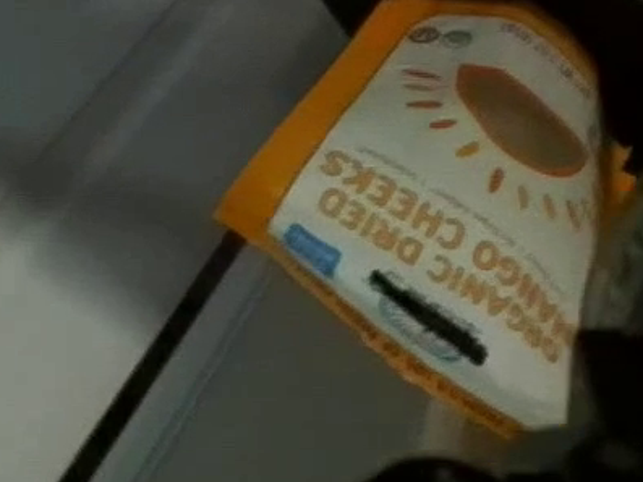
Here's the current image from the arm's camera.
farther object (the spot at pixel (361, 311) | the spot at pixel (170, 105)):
The spot at pixel (170, 105).
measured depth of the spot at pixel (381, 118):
41.8 cm.
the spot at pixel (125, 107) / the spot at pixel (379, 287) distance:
74.3 cm.
